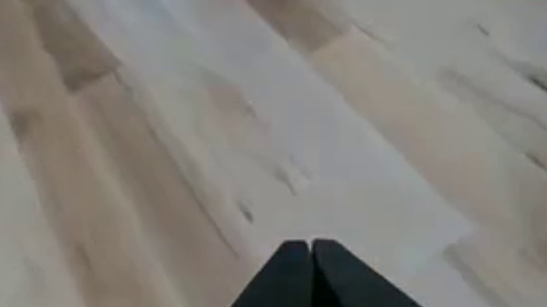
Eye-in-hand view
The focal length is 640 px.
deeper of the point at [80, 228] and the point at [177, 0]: the point at [177, 0]
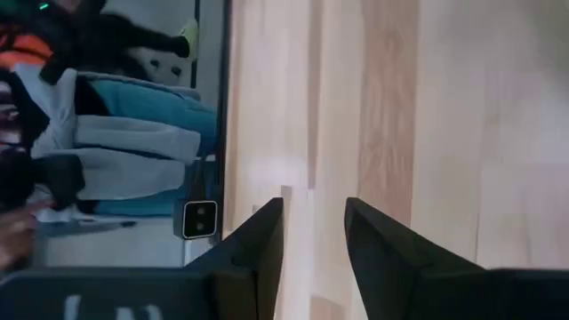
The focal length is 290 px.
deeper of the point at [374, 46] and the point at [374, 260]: the point at [374, 46]
